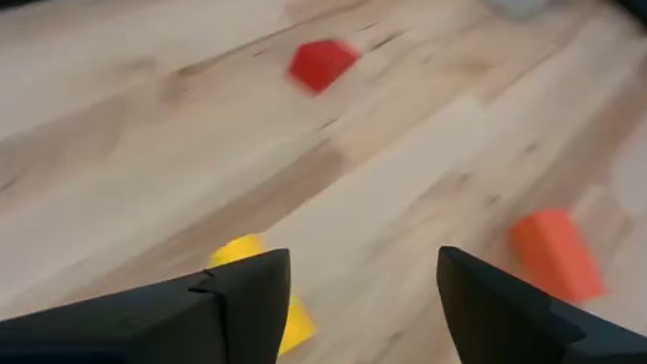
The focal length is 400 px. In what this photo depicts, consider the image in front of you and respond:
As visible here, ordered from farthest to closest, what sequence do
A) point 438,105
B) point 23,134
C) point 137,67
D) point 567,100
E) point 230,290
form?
point 567,100
point 438,105
point 137,67
point 23,134
point 230,290

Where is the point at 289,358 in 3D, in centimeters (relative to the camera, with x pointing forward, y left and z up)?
(20.6, 1.8, -9.4)

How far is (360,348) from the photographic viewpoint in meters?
0.217

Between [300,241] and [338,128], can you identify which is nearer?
[300,241]

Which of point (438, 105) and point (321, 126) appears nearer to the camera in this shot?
point (321, 126)

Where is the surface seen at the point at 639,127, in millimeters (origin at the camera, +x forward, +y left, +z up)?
(388, -315, 55)

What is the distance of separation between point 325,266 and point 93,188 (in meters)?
0.141

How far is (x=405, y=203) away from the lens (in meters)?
0.273

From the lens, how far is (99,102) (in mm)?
252

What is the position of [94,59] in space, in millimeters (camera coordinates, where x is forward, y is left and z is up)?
(267, 153, 82)

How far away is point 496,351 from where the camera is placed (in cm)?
7.4

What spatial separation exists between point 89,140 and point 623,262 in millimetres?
387

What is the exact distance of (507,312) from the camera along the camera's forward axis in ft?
0.231

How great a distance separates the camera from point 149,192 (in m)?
0.232

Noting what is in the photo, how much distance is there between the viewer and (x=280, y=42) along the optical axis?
1.046ft

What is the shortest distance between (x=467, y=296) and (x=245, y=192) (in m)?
0.181

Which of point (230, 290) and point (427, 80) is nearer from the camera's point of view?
point (230, 290)

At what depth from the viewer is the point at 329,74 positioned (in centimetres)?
29.2

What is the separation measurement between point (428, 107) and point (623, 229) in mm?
188

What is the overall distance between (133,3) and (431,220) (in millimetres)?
271

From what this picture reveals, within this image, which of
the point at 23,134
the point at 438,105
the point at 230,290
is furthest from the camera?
the point at 438,105

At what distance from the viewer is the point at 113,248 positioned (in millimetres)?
211

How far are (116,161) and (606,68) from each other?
0.481 m
